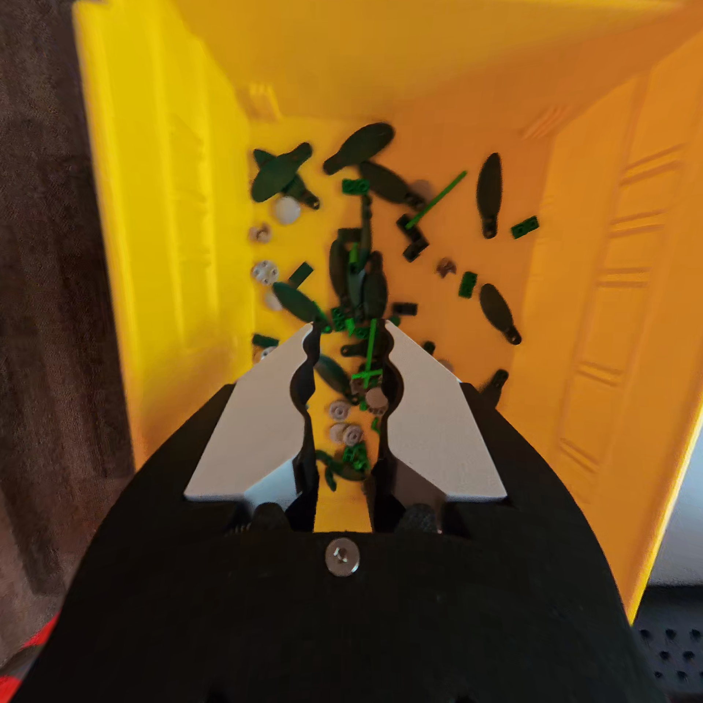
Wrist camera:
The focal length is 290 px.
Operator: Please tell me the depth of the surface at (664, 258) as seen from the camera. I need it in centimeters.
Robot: about 12.1 cm
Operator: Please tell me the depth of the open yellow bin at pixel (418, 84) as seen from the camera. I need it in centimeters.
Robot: about 14.5 cm
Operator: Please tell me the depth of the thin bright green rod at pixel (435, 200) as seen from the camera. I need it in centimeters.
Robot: about 18.0 cm
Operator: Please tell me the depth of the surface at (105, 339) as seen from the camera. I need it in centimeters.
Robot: about 91.6 cm
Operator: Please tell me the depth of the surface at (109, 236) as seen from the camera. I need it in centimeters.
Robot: about 9.4 cm
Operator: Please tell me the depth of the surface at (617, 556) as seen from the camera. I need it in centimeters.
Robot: about 13.9 cm
